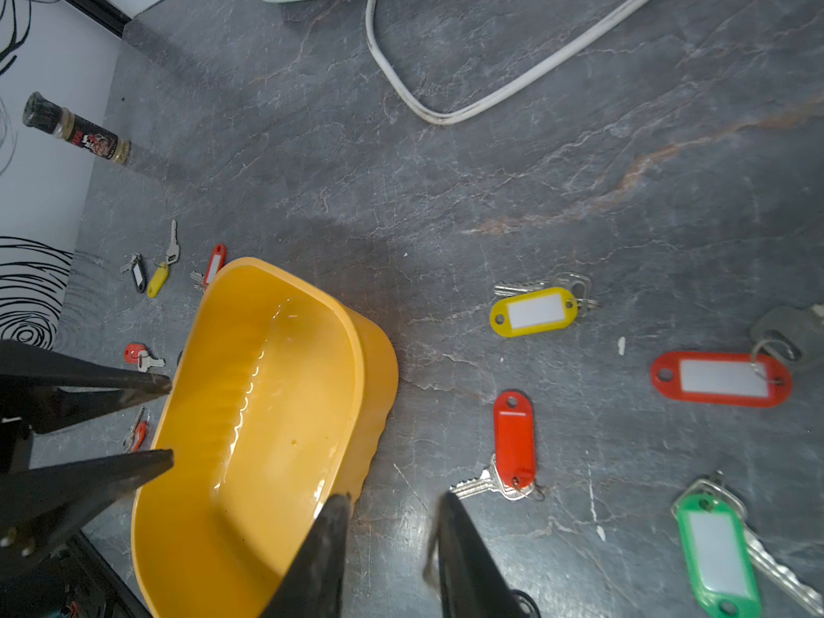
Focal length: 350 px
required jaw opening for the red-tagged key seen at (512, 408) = 0.02 m.
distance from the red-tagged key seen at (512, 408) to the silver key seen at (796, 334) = 0.13 m.
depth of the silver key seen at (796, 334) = 0.15 m.
